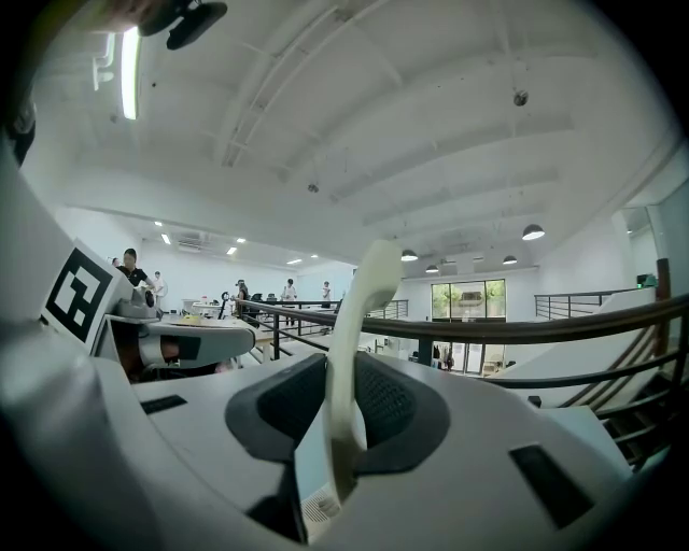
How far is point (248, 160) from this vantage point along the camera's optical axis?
2.583 meters

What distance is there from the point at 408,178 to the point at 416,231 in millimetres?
2115

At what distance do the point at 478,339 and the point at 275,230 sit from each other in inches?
145.08

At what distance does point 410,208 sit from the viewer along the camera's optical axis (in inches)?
161.90

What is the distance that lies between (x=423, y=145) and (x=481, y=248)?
4543 millimetres

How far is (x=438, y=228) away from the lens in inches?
176.16

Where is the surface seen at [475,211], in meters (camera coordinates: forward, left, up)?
(3.605, -3.584, 1.679)

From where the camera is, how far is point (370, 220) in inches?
191.16

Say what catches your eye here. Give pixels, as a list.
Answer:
- handset (361,313)

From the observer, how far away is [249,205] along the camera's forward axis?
9.563ft

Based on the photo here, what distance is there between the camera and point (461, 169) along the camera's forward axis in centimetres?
262.3

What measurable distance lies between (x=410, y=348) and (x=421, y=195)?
7.359 meters

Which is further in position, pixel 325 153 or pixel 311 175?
pixel 311 175

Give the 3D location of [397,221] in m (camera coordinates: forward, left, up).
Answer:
(4.719, -1.624, 1.574)

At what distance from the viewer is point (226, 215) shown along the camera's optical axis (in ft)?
8.658

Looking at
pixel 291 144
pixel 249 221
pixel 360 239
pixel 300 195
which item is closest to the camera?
pixel 291 144

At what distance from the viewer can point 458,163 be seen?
2494 millimetres

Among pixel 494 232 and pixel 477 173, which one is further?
pixel 494 232
